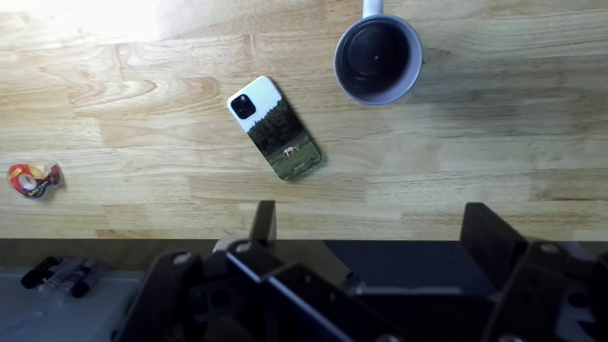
Determine the vector, in inches, from the camera's origin to the phone, with components along x right, y down, z forward. Answer: (-2.5, -3.5, 19.3)
Give me the signed offset of the cup from the camera along each of the axes x right, y down, z forward, in inches. Answer: (3.6, -6.1, 17.3)
